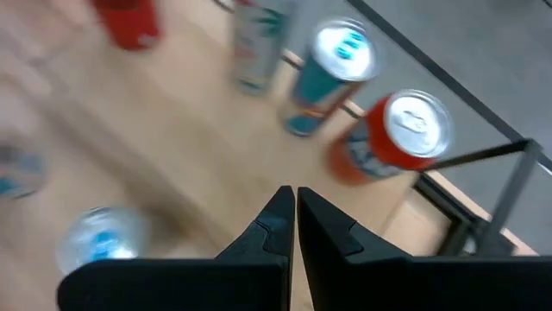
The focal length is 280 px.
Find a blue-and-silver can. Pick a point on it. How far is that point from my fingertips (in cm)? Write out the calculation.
Where the fingertips would meet: at (300, 200), depth ~ 10.9 cm
Blue-and-silver can: at (261, 15), depth ~ 19.8 cm
Ahead = object depth - fingertip depth = 19.8 - 10.9 = 8.9 cm
Right of the fingertips ~ -1.9 cm
Down from the fingertips ~ -11.6 cm
Straight-line distance = sqrt(ahead**2 + right**2 + down**2) = sqrt(8.9**2 + (-1.9)**2 + (-11.6)**2) = 14.7 cm
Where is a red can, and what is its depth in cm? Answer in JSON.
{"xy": [399, 137], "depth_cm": 20.4}
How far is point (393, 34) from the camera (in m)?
1.53
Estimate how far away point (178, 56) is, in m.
0.32
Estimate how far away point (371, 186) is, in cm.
32.2
